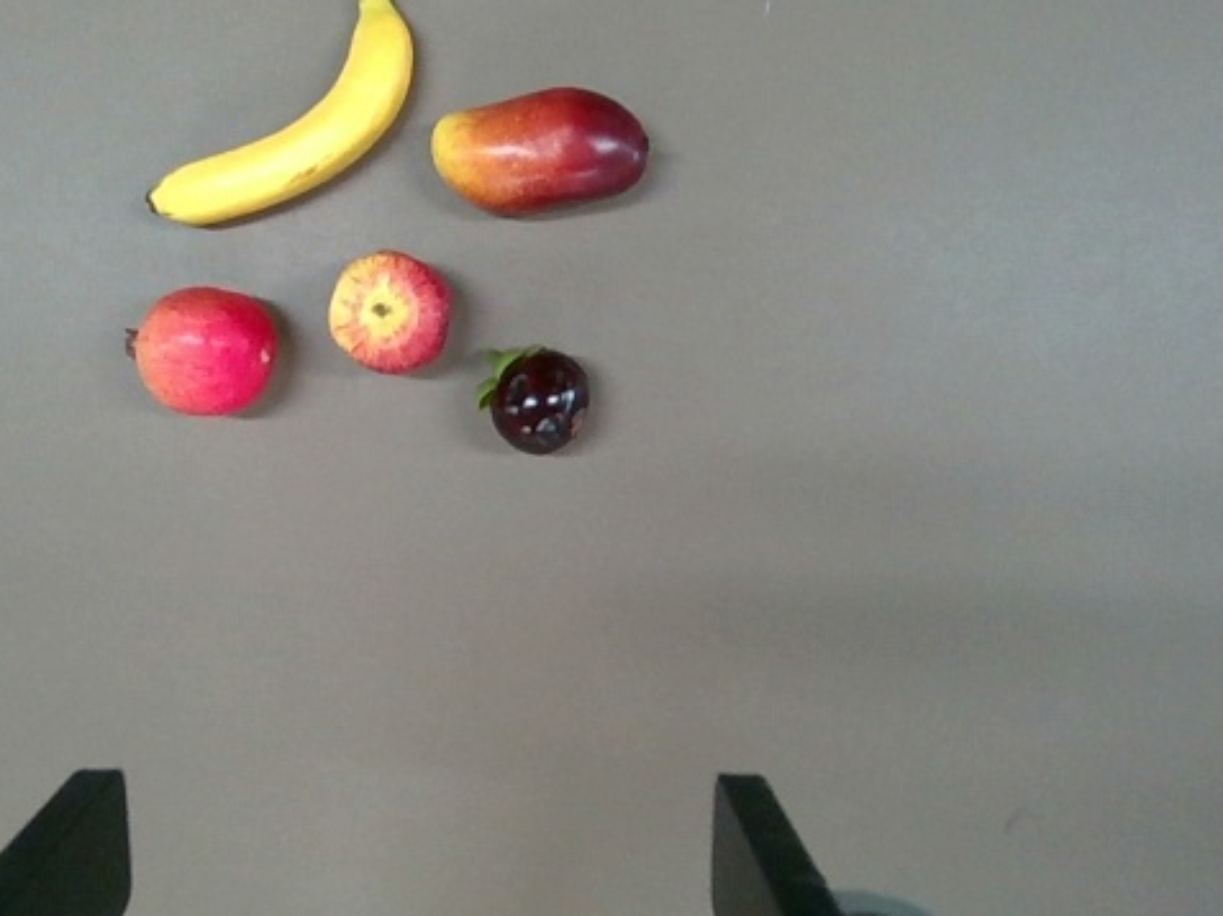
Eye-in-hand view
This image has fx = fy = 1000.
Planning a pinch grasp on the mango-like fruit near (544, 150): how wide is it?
approximately 63 mm
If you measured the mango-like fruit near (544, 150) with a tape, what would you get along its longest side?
approximately 115 mm
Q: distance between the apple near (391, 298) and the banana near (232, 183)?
approximately 122 mm
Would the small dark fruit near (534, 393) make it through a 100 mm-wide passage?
yes
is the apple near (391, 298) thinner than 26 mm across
no
